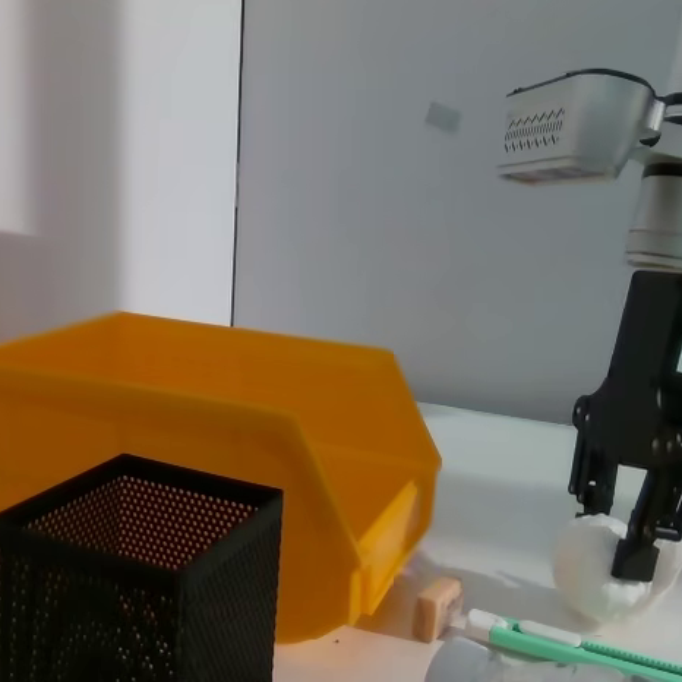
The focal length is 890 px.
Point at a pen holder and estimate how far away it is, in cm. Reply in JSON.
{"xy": [133, 571], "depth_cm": 26.3}
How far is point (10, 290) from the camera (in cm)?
57.8
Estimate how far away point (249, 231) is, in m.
0.864
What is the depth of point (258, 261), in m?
0.868
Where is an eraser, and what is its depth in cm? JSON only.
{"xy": [439, 602], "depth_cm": 42.6}
